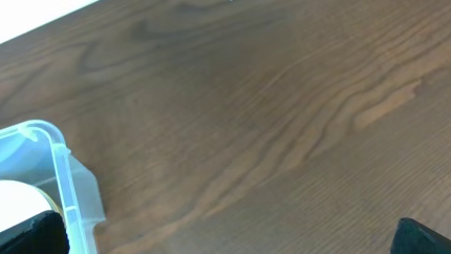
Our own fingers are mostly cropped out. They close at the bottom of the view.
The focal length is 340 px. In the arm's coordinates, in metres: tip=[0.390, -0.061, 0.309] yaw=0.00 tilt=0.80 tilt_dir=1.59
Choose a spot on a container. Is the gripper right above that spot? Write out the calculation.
Container: pixel (21, 153)
Where the gripper would land: (232, 249)
Offset right in the picture ≈ -0.197 m
Offset up in the picture ≈ 0.082 m
Picture right, in the arm's axes = (cos(yaw), sin(yaw)) = (cos(0.00), sin(0.00)) = (1.000, 0.000)
Picture up, in the arm's axes = (-sin(yaw), cos(yaw)) = (0.000, 1.000)
Move = offset right × picture right + offset up × picture up = -0.197 × (1.000, 0.000) + 0.082 × (0.000, 1.000) = (-0.197, 0.082) m
Target = tip + move = (0.390, -0.061) + (-0.197, 0.082) = (0.193, 0.021) m
Length of the move = √((-0.197)² + 0.082²) = 0.213 m
Lined up (within 0.02 m)? 0.213 ≥ 0.02, so no
